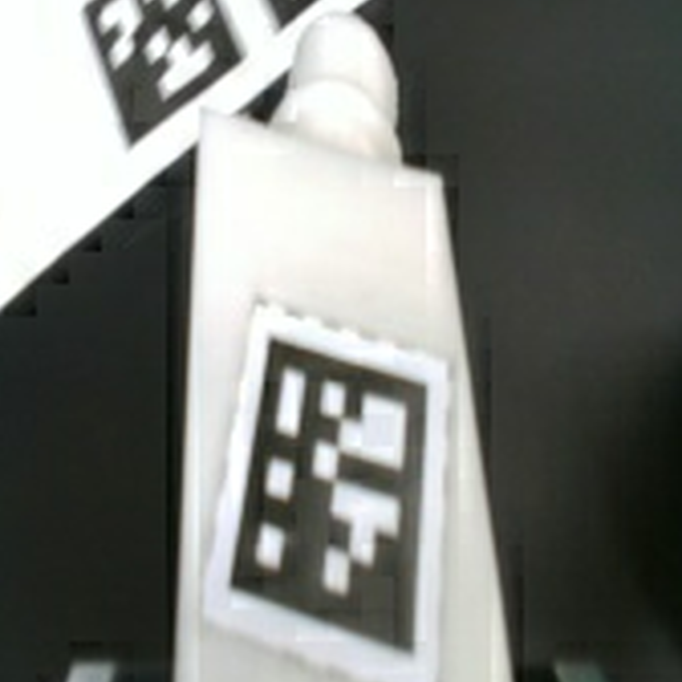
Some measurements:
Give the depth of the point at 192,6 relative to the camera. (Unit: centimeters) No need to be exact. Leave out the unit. 25
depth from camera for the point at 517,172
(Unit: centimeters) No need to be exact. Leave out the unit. 23
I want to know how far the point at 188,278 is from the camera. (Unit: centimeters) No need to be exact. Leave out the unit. 21
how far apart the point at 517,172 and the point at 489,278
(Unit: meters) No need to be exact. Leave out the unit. 0.03
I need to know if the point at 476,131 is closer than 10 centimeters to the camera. No
